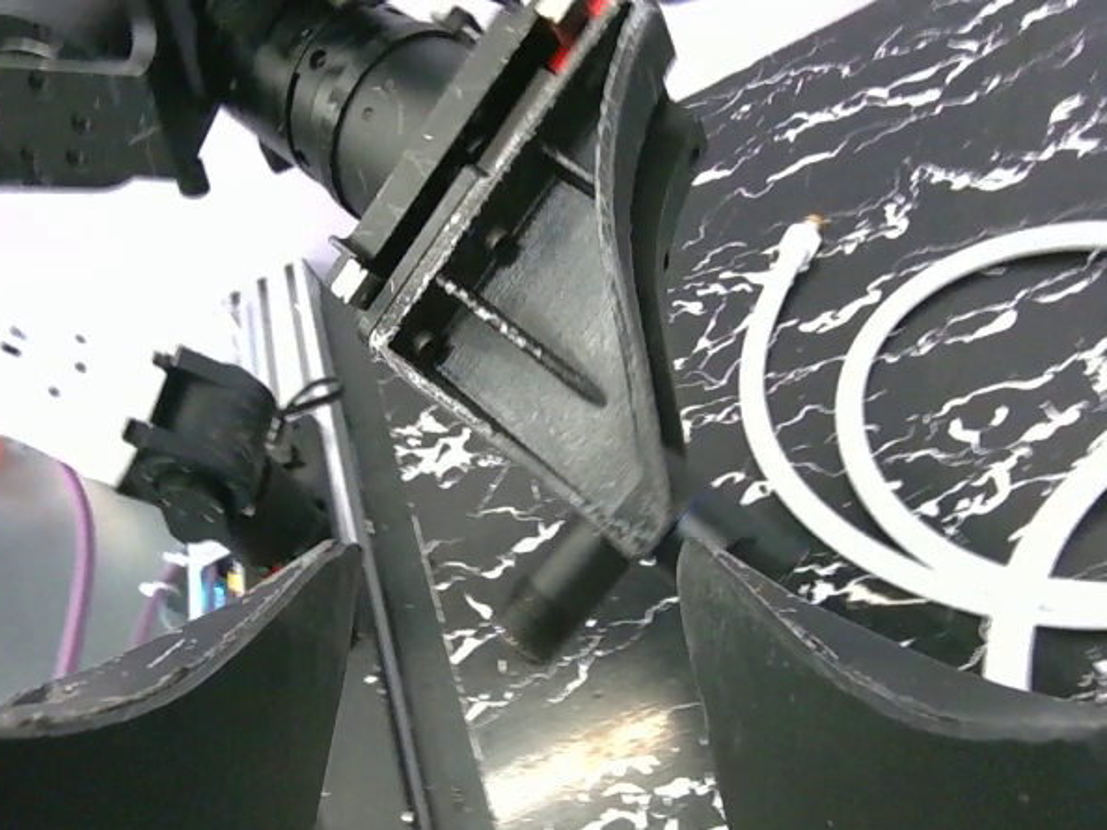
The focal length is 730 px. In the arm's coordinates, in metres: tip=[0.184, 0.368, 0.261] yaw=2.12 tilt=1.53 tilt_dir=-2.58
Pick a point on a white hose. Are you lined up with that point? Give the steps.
White hose: pixel (1018, 595)
Where the gripper would land, going straight down: (560, 622)
Error right in the picture ≈ 0.146 m
Error up in the picture ≈ 0.055 m
Picture right, in the arm's axes = (cos(yaw), sin(yaw)) = (cos(2.12), sin(2.12)) = (-0.522, 0.853)
Picture up, in the arm's axes = (-sin(yaw), cos(yaw)) = (-0.853, -0.522)
Move = error right × picture right + error up × picture up = 0.146 × (-0.522, 0.853) + 0.055 × (-0.853, -0.522) = (-0.123, 0.096) m
Target = tip + move = (0.184, 0.368) + (-0.123, 0.096) = (0.061, 0.464) m
Distance to move = √((-0.123)² + 0.096²) = 0.156 m
Lined up (within 0.02 m)? 0.156 ≥ 0.02, so no
